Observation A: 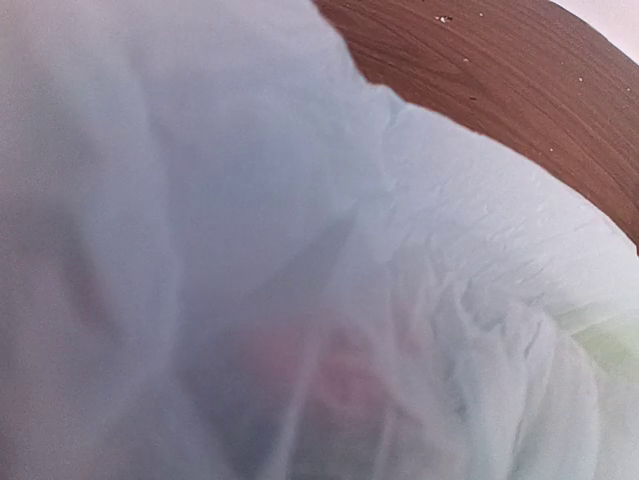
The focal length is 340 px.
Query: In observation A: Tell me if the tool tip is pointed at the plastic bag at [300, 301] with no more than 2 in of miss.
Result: yes
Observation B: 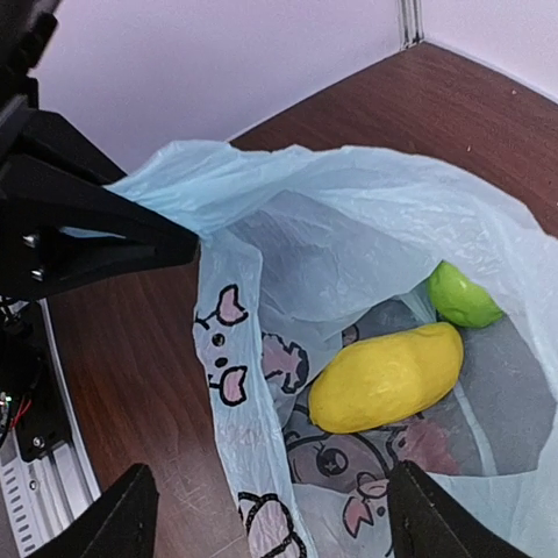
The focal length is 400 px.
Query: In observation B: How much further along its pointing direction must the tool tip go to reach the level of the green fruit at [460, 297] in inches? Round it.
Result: 6 in
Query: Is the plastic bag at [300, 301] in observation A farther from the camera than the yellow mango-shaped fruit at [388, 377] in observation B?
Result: no
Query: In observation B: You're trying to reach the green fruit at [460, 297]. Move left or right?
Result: right
